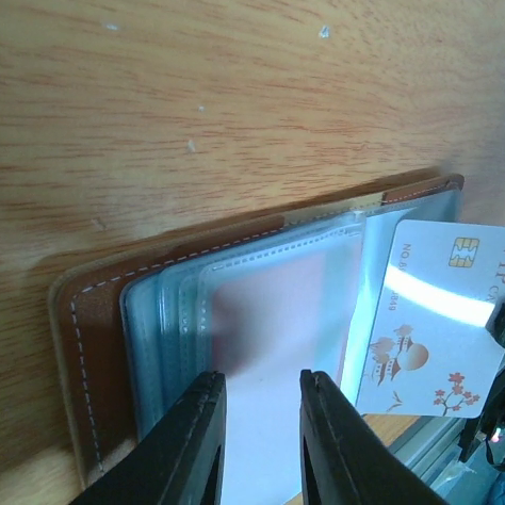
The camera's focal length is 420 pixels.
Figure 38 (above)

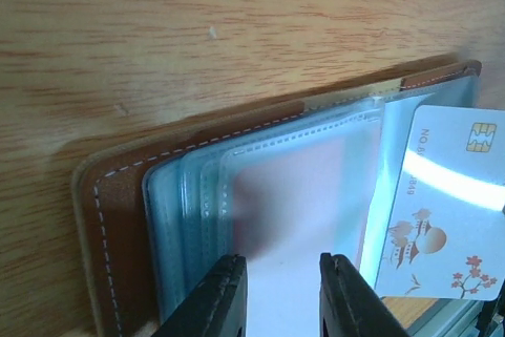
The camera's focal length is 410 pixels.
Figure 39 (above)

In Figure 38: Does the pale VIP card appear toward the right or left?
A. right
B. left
A
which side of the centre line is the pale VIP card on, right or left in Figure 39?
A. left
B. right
B
